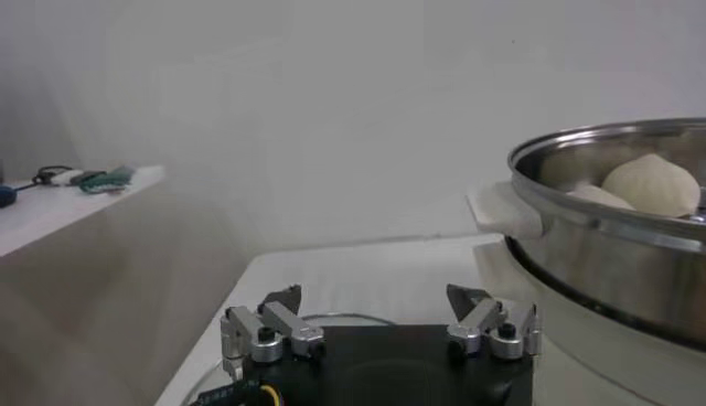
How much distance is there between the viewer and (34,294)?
79.6cm

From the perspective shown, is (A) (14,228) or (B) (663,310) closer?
(B) (663,310)

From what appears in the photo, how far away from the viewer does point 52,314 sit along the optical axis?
81.4 centimetres

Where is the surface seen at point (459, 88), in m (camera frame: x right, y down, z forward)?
(0.168, -0.192, 0.591)

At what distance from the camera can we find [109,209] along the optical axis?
0.71 metres

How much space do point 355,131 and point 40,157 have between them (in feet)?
1.99

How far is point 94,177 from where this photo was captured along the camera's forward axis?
0.51m

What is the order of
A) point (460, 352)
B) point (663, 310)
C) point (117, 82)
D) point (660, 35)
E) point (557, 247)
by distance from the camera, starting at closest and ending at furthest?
point (460, 352) < point (663, 310) < point (557, 247) < point (660, 35) < point (117, 82)

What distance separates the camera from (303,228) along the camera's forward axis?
703 mm

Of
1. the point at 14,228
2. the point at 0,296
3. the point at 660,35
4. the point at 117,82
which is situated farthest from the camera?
the point at 0,296

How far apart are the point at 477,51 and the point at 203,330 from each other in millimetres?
782

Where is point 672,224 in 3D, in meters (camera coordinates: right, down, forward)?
(0.163, 0.009, 0.185)

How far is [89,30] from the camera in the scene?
23.55 inches

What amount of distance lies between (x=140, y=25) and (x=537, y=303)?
0.69 metres

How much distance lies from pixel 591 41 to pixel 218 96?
23.97 inches

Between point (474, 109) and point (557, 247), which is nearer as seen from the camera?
point (557, 247)

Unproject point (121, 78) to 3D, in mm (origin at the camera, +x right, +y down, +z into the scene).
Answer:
(-408, -221, 623)

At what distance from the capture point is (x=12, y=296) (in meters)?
0.80

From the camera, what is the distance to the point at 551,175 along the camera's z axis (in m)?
0.39

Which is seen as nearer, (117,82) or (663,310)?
(663,310)

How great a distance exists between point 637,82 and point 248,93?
635mm

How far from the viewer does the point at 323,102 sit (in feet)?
2.02

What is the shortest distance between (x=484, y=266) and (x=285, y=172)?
432 mm
